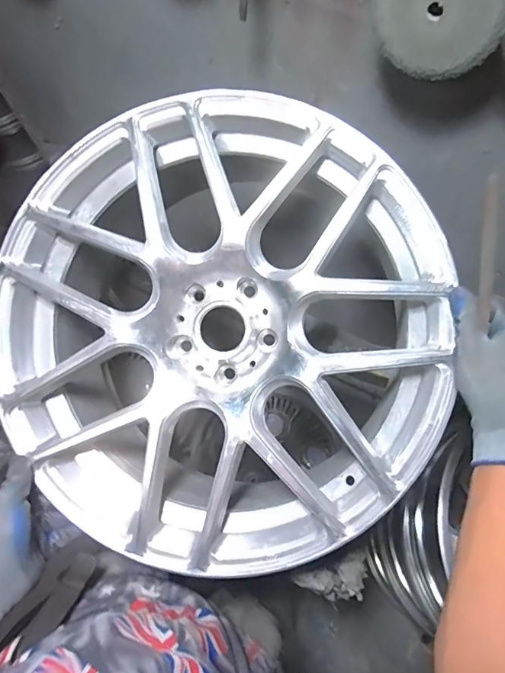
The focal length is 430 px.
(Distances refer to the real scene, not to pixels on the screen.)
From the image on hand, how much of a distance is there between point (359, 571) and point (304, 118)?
556 mm

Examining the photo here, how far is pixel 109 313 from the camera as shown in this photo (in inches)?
19.73

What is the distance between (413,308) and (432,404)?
0.109 meters

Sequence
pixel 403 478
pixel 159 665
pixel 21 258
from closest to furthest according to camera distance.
pixel 159 665
pixel 403 478
pixel 21 258

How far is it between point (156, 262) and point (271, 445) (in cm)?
24.3

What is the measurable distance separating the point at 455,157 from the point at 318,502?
0.480 meters

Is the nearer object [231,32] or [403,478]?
[403,478]

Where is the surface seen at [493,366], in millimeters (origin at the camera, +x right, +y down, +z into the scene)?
(220, 27, 375)

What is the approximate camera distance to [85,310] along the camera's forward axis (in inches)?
19.23

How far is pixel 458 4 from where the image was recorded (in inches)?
13.78

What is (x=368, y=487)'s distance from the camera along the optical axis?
1.546ft

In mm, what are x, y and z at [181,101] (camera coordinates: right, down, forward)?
(-78, -264, 470)

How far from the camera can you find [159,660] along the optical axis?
12.84 inches

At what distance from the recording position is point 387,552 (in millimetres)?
993

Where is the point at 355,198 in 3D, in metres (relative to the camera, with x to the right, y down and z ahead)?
(0.113, -0.151, 0.449)

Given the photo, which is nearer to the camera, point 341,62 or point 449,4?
point 449,4

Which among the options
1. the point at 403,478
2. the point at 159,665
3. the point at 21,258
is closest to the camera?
the point at 159,665

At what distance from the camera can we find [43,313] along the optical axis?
54.4 centimetres

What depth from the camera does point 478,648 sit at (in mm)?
281

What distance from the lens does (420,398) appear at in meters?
0.461

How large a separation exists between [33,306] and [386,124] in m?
0.516

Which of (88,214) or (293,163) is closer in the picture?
(293,163)

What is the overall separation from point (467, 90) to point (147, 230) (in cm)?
41.2
